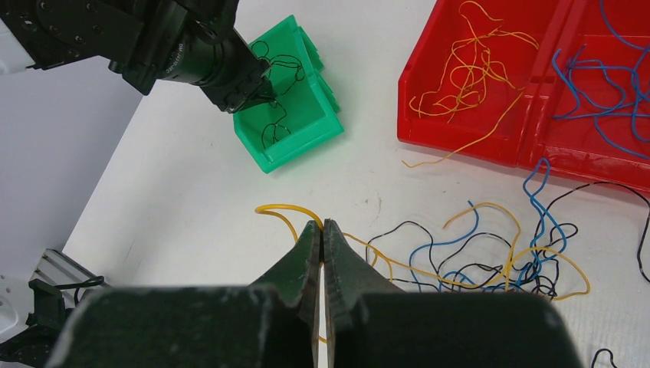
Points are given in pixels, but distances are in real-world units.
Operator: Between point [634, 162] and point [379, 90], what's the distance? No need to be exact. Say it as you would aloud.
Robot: Eleven inches.
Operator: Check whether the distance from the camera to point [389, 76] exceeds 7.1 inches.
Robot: Yes.
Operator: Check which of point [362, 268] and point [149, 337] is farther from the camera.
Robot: Point [362, 268].
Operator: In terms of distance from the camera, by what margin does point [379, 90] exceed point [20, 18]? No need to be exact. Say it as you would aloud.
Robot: Nine inches.
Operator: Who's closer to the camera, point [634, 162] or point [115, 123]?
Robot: Point [634, 162].
